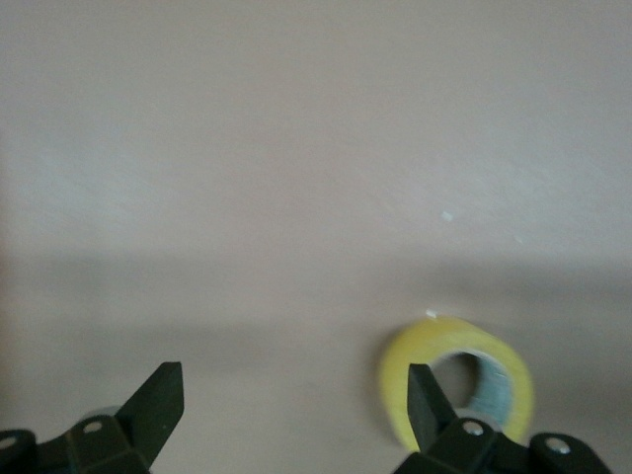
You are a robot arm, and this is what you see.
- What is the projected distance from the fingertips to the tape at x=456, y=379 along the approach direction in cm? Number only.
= 16.0
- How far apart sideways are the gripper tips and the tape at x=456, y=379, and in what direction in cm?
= 12.9 to the right
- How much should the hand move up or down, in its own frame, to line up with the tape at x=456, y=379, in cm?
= 7.2 down
